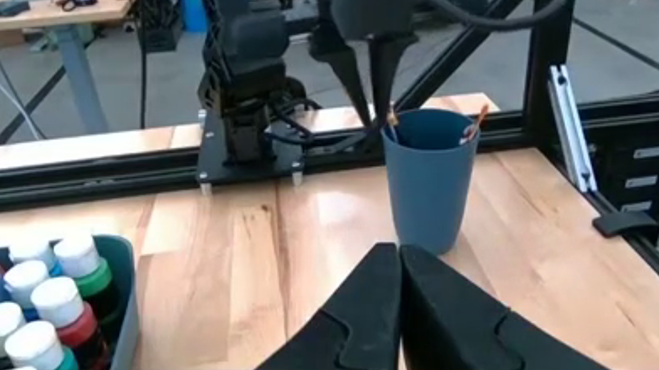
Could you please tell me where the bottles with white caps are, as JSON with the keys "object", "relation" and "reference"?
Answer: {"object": "bottles with white caps", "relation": "in", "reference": "bin"}
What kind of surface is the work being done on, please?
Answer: A light wooden tabletop
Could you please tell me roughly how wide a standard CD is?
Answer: A standard CD is about 12 centimetres in diameter.
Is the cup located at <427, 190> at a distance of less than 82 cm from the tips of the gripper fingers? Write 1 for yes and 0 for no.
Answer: 1
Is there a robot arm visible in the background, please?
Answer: Yes, part of a black robot arm is visible in the background.
